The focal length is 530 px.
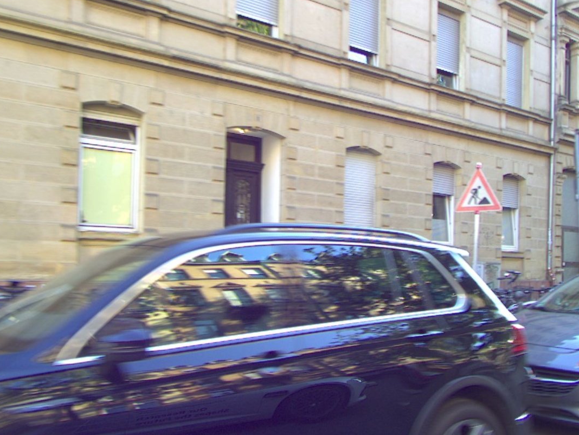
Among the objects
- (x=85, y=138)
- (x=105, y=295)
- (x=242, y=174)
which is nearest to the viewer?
(x=105, y=295)

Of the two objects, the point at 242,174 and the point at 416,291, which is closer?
the point at 416,291

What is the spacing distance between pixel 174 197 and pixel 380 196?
5.17m

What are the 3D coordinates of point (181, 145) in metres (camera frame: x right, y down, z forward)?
(-1.96, -1.24, 9.62)

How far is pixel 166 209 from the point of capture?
9.39 m

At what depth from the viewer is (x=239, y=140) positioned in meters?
11.7

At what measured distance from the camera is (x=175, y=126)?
31.4ft

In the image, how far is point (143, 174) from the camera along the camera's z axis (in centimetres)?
914

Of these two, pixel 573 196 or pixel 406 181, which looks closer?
pixel 573 196

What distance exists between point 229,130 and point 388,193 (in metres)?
4.00

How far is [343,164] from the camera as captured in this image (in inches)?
482

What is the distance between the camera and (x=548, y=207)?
1648 cm

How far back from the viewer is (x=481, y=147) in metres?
14.9

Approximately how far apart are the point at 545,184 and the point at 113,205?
12.9 m

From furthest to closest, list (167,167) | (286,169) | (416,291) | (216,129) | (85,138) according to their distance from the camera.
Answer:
1. (286,169)
2. (216,129)
3. (167,167)
4. (85,138)
5. (416,291)

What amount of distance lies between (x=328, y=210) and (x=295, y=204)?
2.89ft

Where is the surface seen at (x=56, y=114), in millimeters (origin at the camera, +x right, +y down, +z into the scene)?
(-3725, -1570, 8363)

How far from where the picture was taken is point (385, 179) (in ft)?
41.7

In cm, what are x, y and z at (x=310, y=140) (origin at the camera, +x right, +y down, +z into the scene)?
(42, -154, 1141)

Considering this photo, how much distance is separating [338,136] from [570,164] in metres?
4.88

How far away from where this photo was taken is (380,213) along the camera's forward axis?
12517 mm

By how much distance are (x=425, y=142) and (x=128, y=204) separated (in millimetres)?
7623

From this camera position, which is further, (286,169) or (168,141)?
(286,169)
